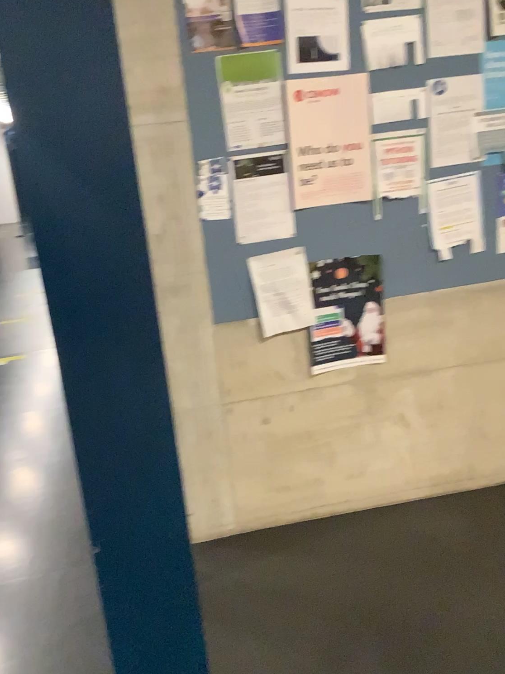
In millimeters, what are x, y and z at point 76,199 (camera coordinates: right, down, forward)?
(-250, -194, 1031)

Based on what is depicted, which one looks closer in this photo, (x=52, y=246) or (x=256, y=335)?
(x=52, y=246)

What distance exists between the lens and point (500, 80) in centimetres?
259

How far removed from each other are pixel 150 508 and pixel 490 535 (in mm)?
1820

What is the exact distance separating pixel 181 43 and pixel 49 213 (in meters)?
1.55

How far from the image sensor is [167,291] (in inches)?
98.9

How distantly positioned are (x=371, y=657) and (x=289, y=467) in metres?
0.89

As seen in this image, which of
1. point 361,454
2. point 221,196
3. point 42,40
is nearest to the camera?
point 42,40

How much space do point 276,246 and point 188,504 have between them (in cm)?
105

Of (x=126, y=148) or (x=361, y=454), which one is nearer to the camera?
(x=126, y=148)

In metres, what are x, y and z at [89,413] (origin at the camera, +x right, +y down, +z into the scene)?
(-0.25, 0.12, 1.11)

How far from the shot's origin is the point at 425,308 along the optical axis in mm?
2745

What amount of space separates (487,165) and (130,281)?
6.43ft

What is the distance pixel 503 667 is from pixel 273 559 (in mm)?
897

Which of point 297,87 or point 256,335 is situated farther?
point 256,335

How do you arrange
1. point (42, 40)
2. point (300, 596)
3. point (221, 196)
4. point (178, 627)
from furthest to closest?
point (221, 196) → point (300, 596) → point (178, 627) → point (42, 40)

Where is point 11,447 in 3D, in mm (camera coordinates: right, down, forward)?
(-1309, 600, 3906)

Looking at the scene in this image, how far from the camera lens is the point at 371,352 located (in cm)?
274

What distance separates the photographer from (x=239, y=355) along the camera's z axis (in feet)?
8.68

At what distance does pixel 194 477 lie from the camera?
8.94ft

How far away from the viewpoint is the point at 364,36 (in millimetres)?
2459

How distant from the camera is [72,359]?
109 cm

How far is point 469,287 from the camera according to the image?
9.05ft
